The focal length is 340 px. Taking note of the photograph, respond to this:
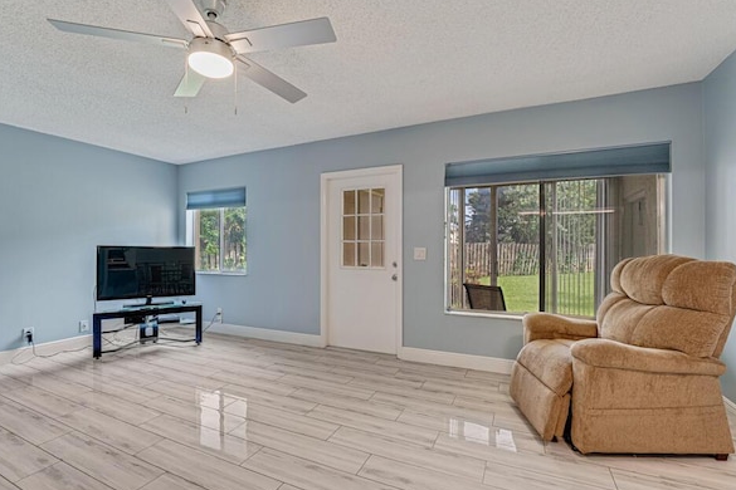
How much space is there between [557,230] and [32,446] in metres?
4.06

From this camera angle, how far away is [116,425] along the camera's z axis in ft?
7.25

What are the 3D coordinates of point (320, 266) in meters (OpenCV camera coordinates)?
(-0.56, 0.26, 4.00)

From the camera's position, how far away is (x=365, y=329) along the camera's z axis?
3847mm

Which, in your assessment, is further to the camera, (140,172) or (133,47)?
(140,172)

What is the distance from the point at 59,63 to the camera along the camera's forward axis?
90.1 inches

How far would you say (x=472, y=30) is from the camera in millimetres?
1968

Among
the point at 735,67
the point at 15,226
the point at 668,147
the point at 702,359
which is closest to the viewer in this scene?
the point at 702,359

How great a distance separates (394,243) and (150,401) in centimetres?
252

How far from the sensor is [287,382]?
2.93 m

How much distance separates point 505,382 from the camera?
296 cm

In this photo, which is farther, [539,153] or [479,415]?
[539,153]

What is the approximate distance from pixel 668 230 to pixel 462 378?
6.74ft

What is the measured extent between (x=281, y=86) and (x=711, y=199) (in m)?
3.14

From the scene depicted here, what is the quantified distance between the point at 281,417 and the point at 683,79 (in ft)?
12.6

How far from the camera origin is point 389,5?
1.77 metres

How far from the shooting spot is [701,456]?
191 centimetres

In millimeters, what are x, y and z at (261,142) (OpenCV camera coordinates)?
(-1276, -1223, 4059)

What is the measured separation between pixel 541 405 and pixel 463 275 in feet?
5.10

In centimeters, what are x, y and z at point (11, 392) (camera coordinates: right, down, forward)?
(-280, 116, 268)

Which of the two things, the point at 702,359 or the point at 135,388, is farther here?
the point at 135,388

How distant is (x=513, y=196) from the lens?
3.27m

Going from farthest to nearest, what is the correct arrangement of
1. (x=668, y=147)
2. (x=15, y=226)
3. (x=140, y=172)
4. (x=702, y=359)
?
(x=140, y=172), (x=15, y=226), (x=668, y=147), (x=702, y=359)
